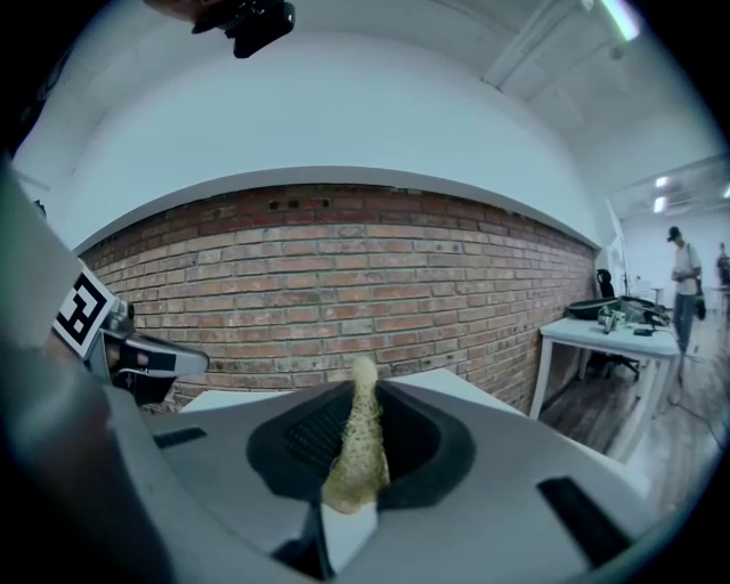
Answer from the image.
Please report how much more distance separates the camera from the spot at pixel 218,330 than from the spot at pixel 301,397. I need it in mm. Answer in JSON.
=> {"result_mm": 426}
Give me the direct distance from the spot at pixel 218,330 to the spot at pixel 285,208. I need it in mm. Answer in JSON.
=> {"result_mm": 511}
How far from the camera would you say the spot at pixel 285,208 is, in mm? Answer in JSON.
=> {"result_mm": 562}
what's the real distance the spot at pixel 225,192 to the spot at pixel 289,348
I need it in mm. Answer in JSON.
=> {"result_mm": 621}
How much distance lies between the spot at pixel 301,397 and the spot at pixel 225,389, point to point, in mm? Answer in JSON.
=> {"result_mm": 726}
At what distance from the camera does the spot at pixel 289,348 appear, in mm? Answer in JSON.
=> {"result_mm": 557}
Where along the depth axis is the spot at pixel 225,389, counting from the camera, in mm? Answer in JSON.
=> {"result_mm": 504}
